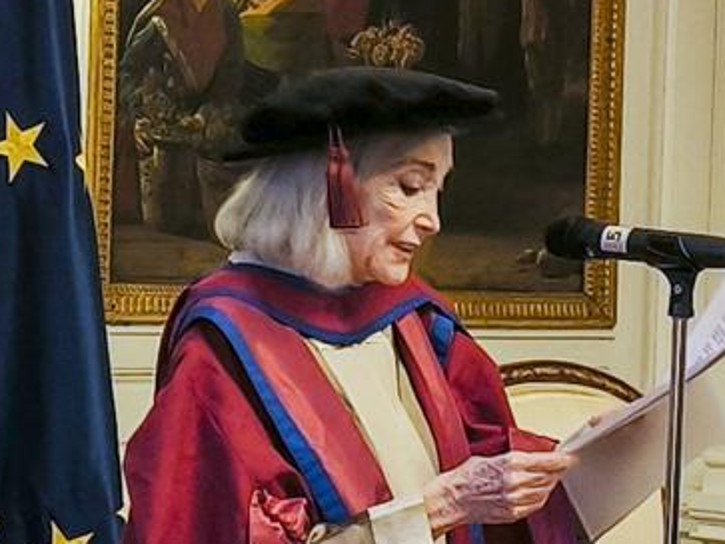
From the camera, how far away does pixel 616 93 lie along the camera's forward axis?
9717mm

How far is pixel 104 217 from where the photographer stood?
8.27 m

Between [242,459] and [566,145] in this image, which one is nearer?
[242,459]

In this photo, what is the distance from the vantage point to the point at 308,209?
19.5ft

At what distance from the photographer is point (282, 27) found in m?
8.71

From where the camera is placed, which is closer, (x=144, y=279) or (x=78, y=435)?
(x=78, y=435)

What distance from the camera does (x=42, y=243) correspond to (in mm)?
6741

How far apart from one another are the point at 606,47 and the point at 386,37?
33.2 inches

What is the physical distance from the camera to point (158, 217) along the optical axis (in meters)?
8.40

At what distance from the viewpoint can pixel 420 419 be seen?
6136 mm

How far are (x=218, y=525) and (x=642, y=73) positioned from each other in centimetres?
432

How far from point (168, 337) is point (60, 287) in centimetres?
74

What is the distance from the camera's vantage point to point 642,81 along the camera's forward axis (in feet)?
32.2

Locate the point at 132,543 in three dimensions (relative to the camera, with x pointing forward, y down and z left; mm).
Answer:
(5730, 399, 339)

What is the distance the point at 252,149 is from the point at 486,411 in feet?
2.31

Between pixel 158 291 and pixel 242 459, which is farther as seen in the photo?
pixel 158 291

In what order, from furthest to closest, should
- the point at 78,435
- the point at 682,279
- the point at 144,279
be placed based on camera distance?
the point at 144,279 → the point at 78,435 → the point at 682,279

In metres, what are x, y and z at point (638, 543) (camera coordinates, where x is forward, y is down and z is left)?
(8.03, 0.56, -0.57)

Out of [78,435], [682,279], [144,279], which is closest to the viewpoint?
[682,279]

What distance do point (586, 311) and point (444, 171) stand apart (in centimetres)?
366

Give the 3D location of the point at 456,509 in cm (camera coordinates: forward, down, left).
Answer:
(573, 35, -14)

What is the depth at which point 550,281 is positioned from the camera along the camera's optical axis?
9.58 meters

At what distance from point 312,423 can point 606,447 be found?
519 millimetres
